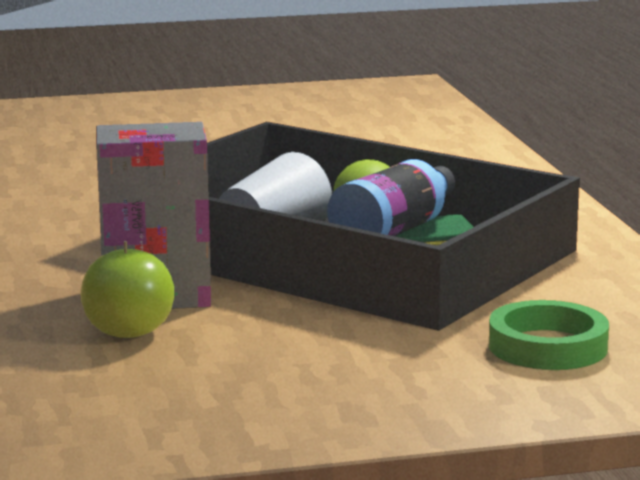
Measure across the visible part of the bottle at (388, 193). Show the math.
True span ≈ 5.9 cm
Edge pixels: (380, 171), (403, 231)
Span in the image = √((403 − 380)² + (231 − 171)²) = 64 px
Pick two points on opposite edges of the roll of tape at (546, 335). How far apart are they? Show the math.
True span ≈ 9.9 cm
Edge pixels: (489, 335), (608, 335)
Span in the image = 608 − 489 = 119 px
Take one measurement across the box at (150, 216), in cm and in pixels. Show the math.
True span ≈ 9.5 cm
Edge pixels: (100, 218), (208, 214)
Span in the image = √((208 − 100)² + (218 − 214)²) = 108 px
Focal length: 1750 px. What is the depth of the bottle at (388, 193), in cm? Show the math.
Depth = focal length × true span / span in the image = 1750 × 5.9 / 64 = 161.3 cm
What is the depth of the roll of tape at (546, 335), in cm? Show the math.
Depth = focal length × true span / span in the image = 1750 × 9.9 / 119 = 145.6 cm
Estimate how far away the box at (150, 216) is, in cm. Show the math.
Depth = focal length × true span / span in the image = 1750 × 9.5 / 108 = 153.9 cm
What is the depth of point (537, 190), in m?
1.720
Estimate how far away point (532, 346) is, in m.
1.434
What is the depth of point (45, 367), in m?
1.447
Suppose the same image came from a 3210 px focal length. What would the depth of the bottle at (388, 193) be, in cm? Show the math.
Depth = focal length × true span / span in the image = 3210 × 5.9 / 64 = 295.9 cm
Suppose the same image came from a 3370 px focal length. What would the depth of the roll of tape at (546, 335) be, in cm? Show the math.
Depth = focal length × true span / span in the image = 3370 × 9.9 / 119 = 280.4 cm
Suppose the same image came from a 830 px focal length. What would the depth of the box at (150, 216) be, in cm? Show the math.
Depth = focal length × true span / span in the image = 830 × 9.5 / 108 = 73.0 cm
